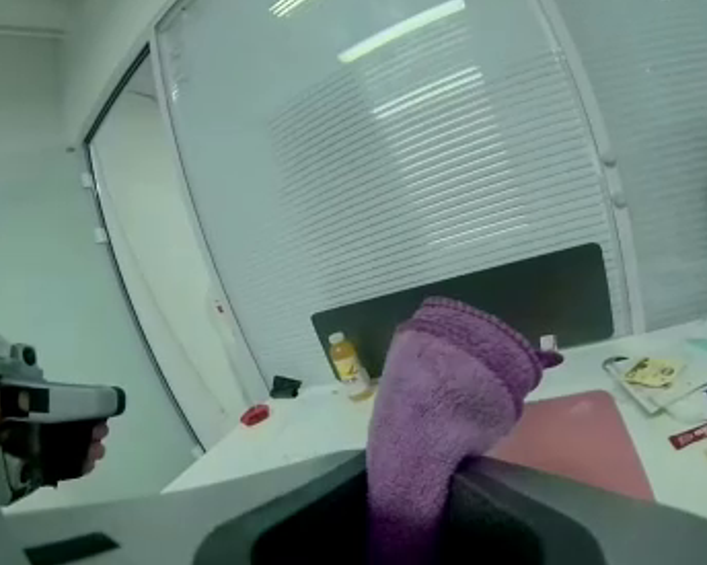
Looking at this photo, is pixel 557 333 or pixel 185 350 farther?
pixel 185 350

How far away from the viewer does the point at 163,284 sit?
214.9cm

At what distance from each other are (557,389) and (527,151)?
0.52 m

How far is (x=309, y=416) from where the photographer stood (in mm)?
847

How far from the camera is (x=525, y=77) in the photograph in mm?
561

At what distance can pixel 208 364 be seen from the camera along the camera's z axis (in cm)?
227.3

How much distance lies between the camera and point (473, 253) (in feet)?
2.33

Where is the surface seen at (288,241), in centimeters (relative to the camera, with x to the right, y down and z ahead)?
(-19.8, -12.5, 95.8)

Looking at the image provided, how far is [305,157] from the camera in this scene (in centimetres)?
86.6

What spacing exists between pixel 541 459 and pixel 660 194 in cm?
61.1

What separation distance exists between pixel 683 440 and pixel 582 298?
0.38m

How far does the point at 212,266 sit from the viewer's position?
1152 millimetres

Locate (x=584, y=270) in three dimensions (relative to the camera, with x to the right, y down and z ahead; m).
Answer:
(0.497, -0.034, 0.563)

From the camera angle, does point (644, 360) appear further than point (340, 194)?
No

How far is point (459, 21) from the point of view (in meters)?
0.59

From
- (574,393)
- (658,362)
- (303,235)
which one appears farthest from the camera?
(303,235)

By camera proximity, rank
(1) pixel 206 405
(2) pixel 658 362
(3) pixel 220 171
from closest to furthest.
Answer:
(2) pixel 658 362 < (3) pixel 220 171 < (1) pixel 206 405

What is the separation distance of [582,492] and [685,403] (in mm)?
492

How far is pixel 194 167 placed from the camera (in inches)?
42.93

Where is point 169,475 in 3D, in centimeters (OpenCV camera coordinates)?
(-109.0, 106.7, 150.9)

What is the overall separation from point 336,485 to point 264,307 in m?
1.04

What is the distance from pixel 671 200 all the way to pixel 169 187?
2947 millimetres

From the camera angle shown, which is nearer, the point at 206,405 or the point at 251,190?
the point at 251,190
